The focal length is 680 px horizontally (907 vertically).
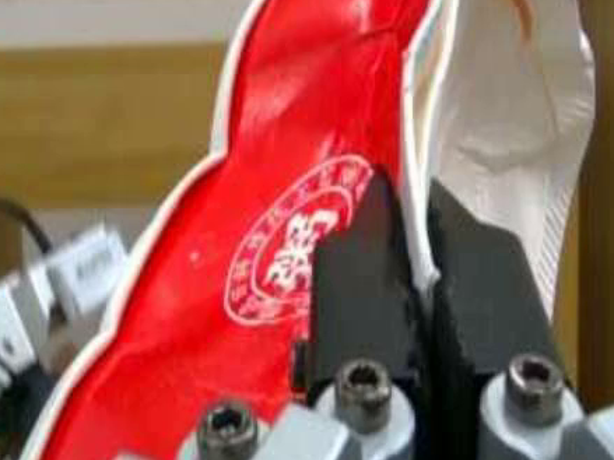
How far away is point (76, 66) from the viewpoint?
507 mm

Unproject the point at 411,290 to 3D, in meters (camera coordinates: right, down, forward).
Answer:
(0.018, 0.008, 0.114)

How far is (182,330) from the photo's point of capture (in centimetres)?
15.2

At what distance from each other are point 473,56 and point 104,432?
108mm

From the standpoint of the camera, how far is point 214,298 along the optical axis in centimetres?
15.4

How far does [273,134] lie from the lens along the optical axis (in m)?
0.17

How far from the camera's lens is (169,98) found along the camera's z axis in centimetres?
51.4

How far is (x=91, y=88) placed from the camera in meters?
0.51

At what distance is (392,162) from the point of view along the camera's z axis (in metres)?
0.14

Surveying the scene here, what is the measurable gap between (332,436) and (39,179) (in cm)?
48.3

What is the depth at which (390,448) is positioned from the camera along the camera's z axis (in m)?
0.09

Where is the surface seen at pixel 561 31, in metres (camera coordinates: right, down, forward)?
(0.066, -0.039, 0.172)

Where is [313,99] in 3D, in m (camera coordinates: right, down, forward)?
(0.002, -0.024, 0.168)

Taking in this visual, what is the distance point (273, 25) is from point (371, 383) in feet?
0.35

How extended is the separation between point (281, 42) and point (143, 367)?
7.2 cm

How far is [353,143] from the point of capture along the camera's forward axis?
15.6 cm
